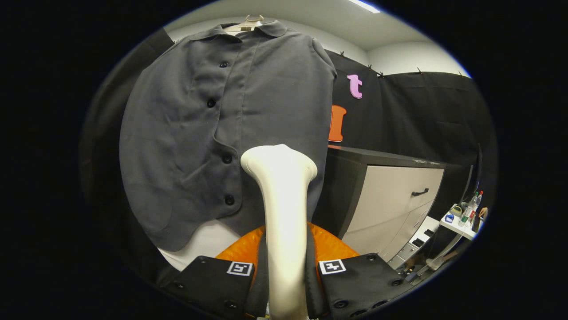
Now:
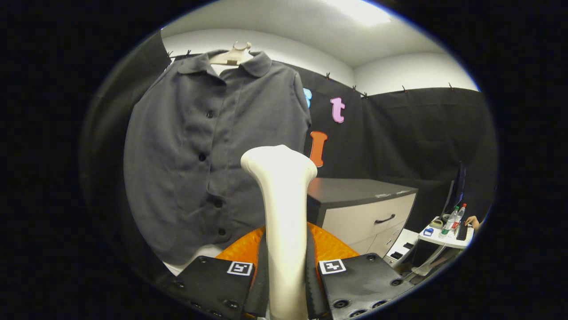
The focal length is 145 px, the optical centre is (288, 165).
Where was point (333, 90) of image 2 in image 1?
[348, 67]
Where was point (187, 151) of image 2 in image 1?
[194, 99]
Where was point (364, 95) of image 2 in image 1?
[381, 74]
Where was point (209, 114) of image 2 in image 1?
[223, 64]
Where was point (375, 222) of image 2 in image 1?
[412, 194]
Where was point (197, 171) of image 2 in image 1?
[204, 119]
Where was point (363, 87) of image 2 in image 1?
[378, 67]
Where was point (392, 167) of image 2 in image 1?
[412, 147]
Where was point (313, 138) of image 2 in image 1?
[332, 111]
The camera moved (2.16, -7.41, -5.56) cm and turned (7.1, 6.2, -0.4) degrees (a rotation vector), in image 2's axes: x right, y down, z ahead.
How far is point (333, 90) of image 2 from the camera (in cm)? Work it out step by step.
Match in image 1: (348, 67)
Lens distortion: too large to triangulate
Estimated depth ≈ 120.3 cm
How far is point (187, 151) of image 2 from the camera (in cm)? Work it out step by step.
Match in image 1: (194, 99)
Lens distortion: too large to triangulate
Estimated depth ≈ 23.5 cm
